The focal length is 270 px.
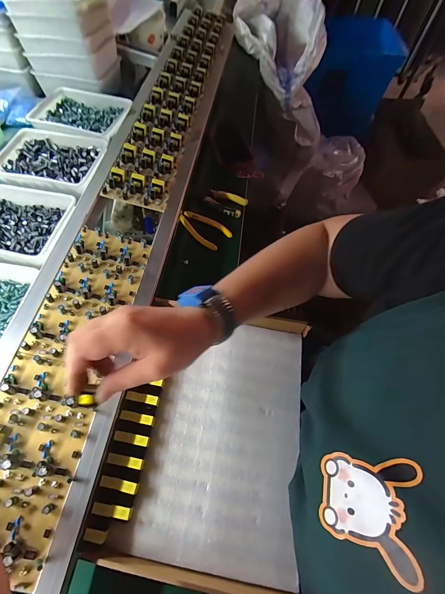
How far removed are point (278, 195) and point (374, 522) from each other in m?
1.182

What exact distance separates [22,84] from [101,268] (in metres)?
0.750

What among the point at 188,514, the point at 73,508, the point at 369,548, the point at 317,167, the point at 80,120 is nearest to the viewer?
the point at 369,548

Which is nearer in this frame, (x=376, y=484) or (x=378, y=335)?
(x=376, y=484)

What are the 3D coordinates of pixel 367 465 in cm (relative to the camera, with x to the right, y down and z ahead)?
(11.2, 13.5, 20.9)

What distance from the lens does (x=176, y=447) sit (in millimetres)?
299

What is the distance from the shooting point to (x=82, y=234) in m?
0.399

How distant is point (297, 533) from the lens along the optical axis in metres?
0.243

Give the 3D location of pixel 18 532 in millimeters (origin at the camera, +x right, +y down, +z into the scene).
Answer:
(-191, 220, 203)

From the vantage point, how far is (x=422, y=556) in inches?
6.51

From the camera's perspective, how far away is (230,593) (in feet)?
0.716

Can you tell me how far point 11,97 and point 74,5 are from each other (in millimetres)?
264

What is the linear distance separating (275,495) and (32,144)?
0.783m

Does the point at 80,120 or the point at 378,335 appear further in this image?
the point at 80,120

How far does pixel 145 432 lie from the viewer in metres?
0.288

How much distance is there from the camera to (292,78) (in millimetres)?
912

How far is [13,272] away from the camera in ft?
1.349

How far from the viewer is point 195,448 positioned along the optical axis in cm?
30.0

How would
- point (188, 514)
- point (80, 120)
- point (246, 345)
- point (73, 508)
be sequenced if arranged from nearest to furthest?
1. point (73, 508)
2. point (188, 514)
3. point (246, 345)
4. point (80, 120)

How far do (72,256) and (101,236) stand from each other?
2.19 inches

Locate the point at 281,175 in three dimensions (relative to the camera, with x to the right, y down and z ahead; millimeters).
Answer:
(212, -448, 1146)

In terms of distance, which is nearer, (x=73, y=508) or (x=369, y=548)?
(x=369, y=548)

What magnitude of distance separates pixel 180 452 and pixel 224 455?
0.053 metres
